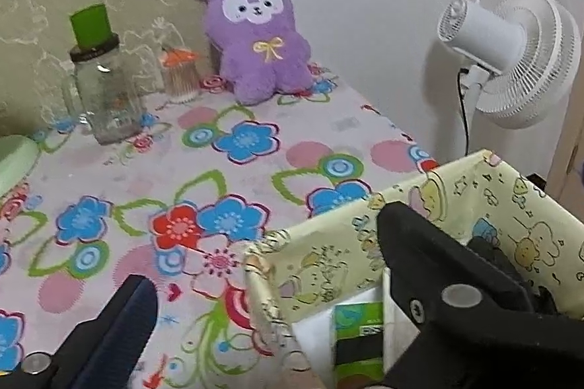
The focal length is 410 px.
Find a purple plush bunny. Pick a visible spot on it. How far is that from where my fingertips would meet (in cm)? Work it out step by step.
Where the fingertips would meet: pixel (305, 274), depth ~ 13.1 cm
Purple plush bunny: pixel (266, 53), depth ~ 55.6 cm
Ahead = object depth - fingertip depth = 55.6 - 13.1 = 42.5 cm
Right of the fingertips ~ -5.5 cm
Down from the fingertips ~ -19.6 cm
Total distance = sqrt(ahead**2 + right**2 + down**2) = sqrt(42.5**2 + (-5.5)**2 + (-19.6)**2) = 47.1 cm
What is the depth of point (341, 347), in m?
0.243
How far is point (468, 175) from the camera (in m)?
0.281
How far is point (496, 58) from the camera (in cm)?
68.2
